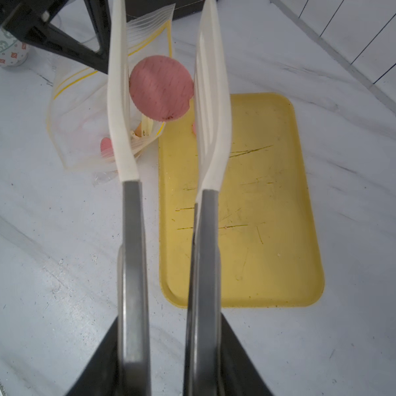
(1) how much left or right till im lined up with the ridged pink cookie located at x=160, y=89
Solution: 0.7 centimetres left
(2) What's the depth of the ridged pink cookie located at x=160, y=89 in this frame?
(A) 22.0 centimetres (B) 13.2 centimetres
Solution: (B) 13.2 centimetres
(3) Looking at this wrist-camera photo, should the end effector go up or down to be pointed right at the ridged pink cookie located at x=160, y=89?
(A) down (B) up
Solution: (B) up
